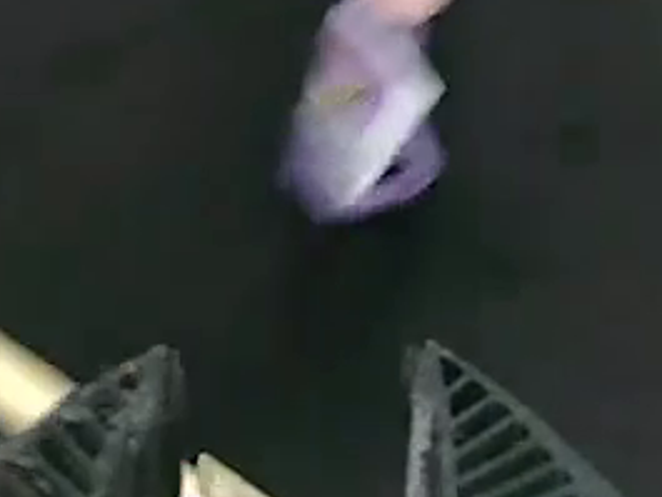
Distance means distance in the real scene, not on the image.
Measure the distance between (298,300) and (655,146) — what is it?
10.4 cm

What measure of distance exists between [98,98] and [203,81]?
27 mm

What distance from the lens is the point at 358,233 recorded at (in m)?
0.28

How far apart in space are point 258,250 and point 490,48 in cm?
8.6

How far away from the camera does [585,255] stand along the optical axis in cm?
28.3

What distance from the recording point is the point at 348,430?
259mm

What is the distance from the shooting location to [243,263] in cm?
26.9

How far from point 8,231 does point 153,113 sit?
0.152 ft

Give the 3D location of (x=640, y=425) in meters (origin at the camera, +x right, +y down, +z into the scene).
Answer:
(0.072, 0.041, 0.270)

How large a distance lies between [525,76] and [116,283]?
0.395 feet

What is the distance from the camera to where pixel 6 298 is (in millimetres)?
257

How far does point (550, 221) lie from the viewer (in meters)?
0.28

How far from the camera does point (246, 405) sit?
257 mm

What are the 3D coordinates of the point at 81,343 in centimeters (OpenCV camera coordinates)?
(-5.7, 2.2, 25.6)

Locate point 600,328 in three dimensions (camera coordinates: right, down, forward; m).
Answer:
(0.064, 0.019, 0.277)

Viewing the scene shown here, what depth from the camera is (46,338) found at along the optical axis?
255 millimetres

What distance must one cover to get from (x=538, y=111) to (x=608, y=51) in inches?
1.12

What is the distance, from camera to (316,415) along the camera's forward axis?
0.848 feet
